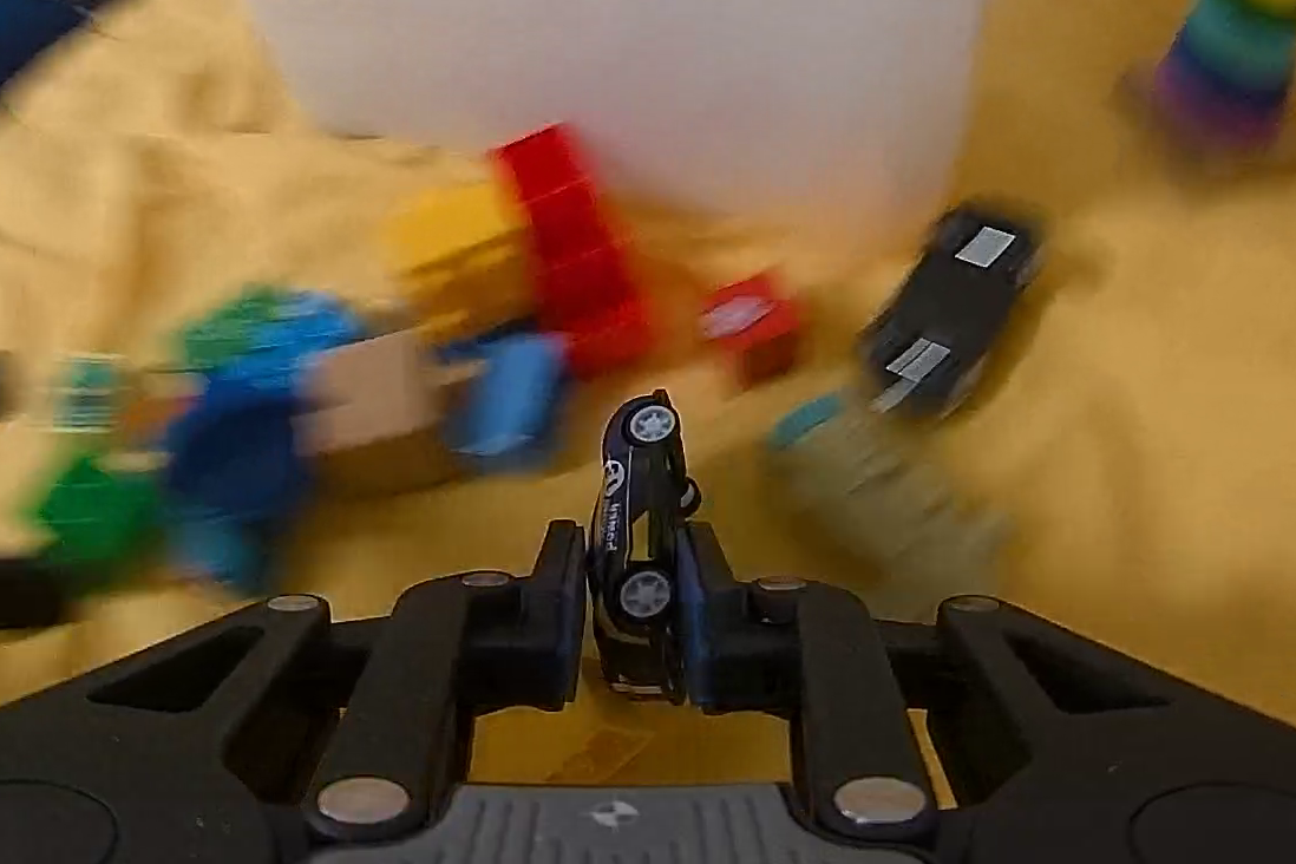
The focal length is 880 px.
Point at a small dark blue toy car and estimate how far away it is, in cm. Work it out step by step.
Location: (639, 524)
Opposite edges: (631, 696), (656, 391)
Size in the image = √((656 - 631)² + (696 - 391)²) = 306 px
Actual size ≈ 4.8 cm
Distance = focal length · actual size / size in the image = 880 · 4.8 / 306 = 13.8 cm
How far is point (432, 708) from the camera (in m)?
0.07
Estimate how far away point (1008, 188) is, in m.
0.24
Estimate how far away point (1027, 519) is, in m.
0.18
